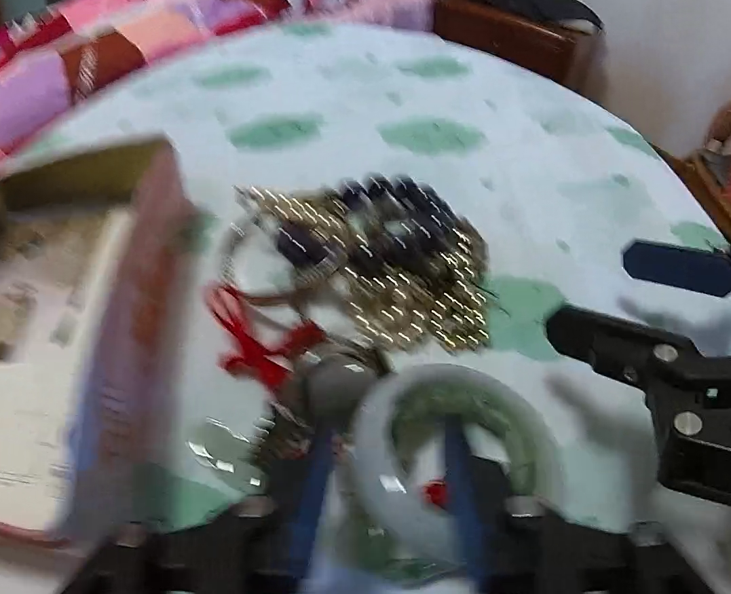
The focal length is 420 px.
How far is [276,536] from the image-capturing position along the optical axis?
0.07m

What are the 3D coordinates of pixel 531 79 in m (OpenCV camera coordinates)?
(0.156, -0.211, 0.339)

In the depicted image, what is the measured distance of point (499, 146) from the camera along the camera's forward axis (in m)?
0.27

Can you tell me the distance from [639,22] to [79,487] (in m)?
1.84

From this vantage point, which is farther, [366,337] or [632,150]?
[632,150]

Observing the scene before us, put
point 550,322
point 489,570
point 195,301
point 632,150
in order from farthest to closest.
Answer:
point 632,150 > point 195,301 > point 550,322 > point 489,570

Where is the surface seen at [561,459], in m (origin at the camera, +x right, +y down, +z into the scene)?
(0.073, 0.060, 0.135)

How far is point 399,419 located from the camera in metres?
0.14

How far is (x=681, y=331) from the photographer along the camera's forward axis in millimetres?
168

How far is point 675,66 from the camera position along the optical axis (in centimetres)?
108.8

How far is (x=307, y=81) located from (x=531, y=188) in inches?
8.31

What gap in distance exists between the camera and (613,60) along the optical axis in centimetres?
124.2

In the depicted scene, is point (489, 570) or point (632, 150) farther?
point (632, 150)

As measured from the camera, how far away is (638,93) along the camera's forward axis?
126.6 centimetres

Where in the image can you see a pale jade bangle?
(378,462)

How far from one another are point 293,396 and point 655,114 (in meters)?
1.82

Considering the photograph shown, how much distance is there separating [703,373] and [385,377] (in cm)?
10.1

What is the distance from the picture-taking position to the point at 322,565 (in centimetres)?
11.4
